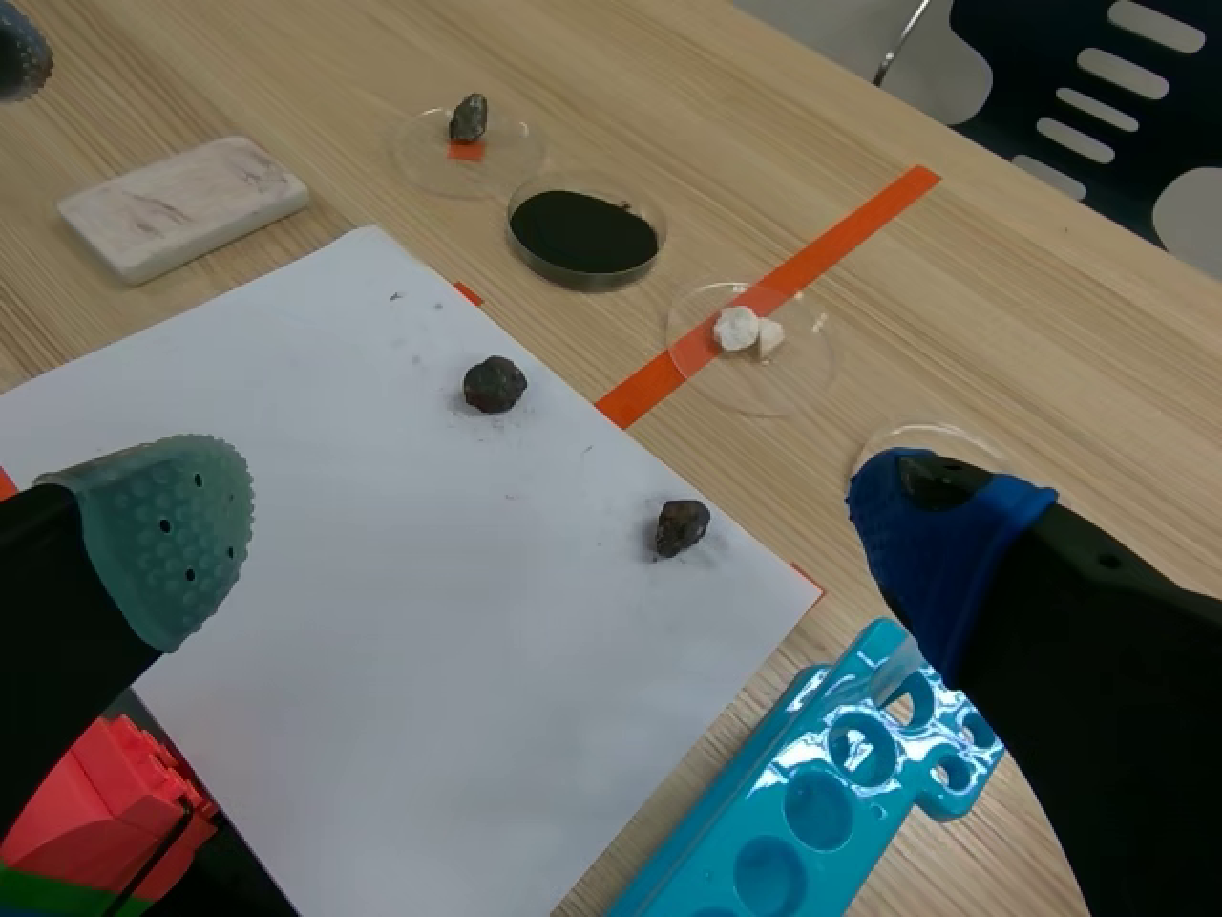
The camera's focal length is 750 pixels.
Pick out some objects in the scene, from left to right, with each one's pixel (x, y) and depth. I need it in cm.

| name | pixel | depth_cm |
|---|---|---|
| red plastic object | [111, 801] | 20.4 |
| white paper sheet | [451, 658] | 27.9 |
| dark rock | [468, 121] | 43.9 |
| dark rock | [493, 384] | 33.2 |
| dish of black powder | [573, 232] | 41.6 |
| dark rock | [682, 524] | 30.3 |
| white stone | [736, 327] | 37.9 |
| white stone | [770, 333] | 38.1 |
| black chair | [1079, 88] | 95.9 |

